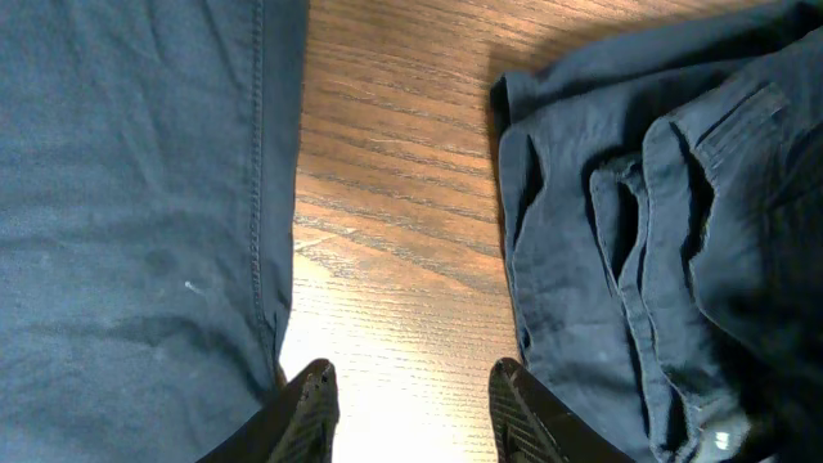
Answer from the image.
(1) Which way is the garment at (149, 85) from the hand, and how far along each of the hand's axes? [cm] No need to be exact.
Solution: For the jaws to reach the garment at (149, 85), they need to travel 10 cm left, 5 cm up and 9 cm forward.
